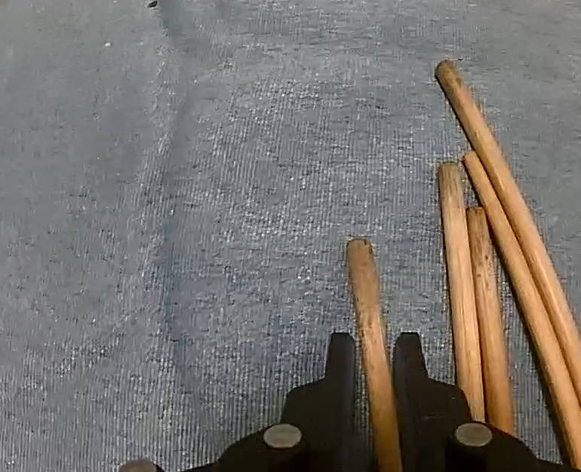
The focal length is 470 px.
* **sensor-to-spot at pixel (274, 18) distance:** 170 mm.
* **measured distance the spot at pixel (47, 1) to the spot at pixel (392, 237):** 202 mm.
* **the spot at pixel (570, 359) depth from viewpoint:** 112 mm.
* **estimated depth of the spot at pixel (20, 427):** 125 mm.
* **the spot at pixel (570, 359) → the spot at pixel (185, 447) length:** 114 mm.
